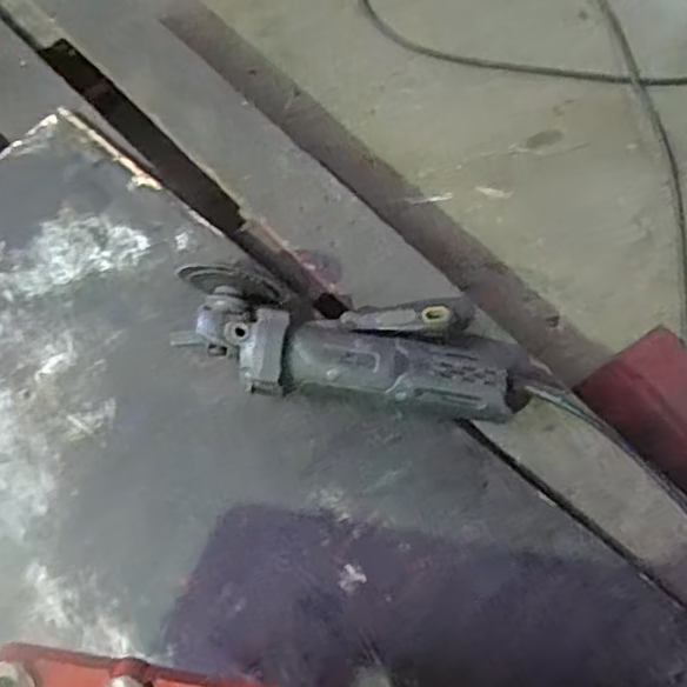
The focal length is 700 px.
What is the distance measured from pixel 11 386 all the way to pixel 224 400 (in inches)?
7.41

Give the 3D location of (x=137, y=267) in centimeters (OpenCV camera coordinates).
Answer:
(-19.2, -7.1, 65.3)

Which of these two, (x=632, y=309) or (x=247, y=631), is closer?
(x=247, y=631)

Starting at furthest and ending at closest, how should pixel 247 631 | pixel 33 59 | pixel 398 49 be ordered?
pixel 398 49 > pixel 33 59 > pixel 247 631

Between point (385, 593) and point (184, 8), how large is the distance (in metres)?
0.796

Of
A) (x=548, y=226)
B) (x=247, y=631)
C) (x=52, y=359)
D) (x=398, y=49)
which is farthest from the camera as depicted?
(x=398, y=49)

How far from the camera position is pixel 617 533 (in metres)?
0.598

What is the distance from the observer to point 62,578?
1.833 ft

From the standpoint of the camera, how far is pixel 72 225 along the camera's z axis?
667mm

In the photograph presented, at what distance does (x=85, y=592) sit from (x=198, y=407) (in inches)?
6.71

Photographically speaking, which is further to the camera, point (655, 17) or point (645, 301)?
point (655, 17)

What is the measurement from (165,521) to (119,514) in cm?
3.8

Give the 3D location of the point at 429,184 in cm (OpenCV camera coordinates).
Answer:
(10.7, -19.8, 87.0)

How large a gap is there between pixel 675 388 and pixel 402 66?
514 millimetres

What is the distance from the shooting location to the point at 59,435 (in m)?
0.600

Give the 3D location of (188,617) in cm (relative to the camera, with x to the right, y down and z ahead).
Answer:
(-12.2, 21.6, 55.3)

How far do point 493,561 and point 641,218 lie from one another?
0.471 metres

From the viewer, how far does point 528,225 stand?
2.718 ft

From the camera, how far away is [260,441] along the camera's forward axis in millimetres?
598

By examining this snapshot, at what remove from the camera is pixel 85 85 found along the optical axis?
778 millimetres

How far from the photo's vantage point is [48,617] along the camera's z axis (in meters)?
0.551

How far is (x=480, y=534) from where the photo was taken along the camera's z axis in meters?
0.577

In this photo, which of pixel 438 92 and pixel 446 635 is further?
pixel 438 92
